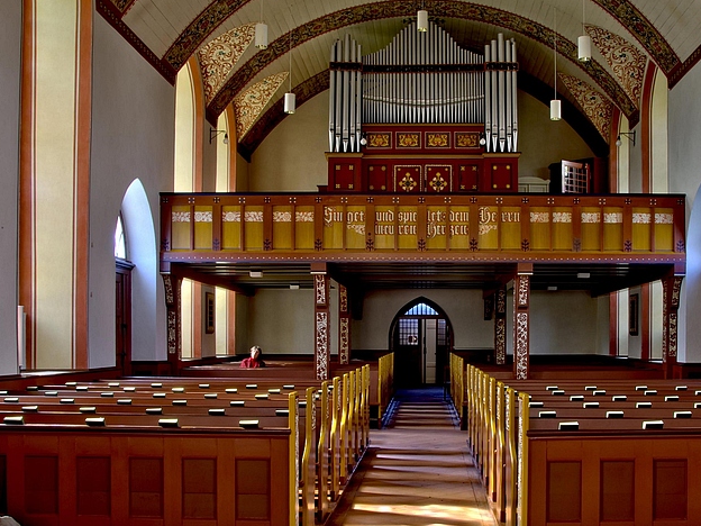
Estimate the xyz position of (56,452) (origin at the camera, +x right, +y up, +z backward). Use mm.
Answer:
(-1826, -1182, -5123)

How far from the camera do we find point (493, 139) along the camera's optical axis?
17897mm

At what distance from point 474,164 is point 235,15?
20.9ft

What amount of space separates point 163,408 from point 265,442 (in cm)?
131

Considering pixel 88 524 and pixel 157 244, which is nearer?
pixel 88 524

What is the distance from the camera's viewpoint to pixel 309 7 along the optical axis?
16.7m

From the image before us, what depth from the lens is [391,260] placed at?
1378cm

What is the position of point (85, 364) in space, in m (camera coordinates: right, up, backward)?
(-3.61, -1.40, -11.24)

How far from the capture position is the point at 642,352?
16724mm

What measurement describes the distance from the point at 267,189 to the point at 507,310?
7145mm

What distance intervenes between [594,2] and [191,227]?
27.5ft

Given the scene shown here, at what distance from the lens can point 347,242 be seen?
14.0 metres

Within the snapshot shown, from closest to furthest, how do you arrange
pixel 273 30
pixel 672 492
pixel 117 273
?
1. pixel 672 492
2. pixel 117 273
3. pixel 273 30

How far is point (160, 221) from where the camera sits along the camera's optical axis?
14189mm

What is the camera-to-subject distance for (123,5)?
479 inches

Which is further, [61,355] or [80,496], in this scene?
[61,355]

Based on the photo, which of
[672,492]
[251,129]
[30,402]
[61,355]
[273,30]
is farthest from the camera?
[251,129]

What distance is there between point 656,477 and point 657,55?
11370mm

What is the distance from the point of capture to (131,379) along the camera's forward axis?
430 inches

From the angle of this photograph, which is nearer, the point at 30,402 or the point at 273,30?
the point at 30,402

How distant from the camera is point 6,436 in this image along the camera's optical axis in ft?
17.0

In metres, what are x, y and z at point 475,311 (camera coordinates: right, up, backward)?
(3.42, -1.33, -21.57)

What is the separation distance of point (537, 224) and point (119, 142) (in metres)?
7.00
